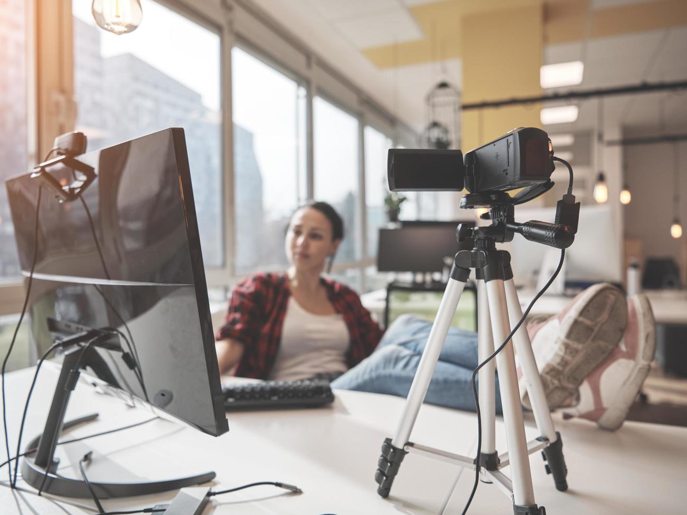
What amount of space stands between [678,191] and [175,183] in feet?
32.6

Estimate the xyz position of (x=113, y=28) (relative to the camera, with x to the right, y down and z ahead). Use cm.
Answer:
(-40, -40, 84)

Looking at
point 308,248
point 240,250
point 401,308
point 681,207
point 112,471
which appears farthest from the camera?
point 681,207

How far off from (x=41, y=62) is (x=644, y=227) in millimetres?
9297

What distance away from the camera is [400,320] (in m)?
1.39

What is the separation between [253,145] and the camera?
382 centimetres

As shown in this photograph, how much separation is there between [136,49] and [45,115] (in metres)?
0.89

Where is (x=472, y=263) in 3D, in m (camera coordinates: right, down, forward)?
(0.17, 0.01, 0.64)

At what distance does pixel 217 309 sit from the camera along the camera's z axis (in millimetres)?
2881

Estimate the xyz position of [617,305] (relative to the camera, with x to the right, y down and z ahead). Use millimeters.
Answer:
(505, 89, 894)

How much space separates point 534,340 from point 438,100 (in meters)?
5.76

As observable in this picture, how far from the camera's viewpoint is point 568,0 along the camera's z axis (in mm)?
3830

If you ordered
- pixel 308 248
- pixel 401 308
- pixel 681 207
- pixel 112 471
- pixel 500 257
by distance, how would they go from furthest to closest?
pixel 681 207, pixel 401 308, pixel 308 248, pixel 112 471, pixel 500 257

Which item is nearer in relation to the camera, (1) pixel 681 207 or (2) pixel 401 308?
(2) pixel 401 308

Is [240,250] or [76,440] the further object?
[240,250]

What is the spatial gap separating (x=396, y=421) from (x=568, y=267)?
7.40 feet

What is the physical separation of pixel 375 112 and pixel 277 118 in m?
2.52

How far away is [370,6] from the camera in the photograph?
12.2 feet

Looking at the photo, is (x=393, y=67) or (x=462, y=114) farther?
(x=393, y=67)

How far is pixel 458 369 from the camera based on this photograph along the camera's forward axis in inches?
42.2

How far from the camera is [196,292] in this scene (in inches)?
23.5

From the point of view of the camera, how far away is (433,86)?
227 inches

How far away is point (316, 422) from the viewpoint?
3.33 ft
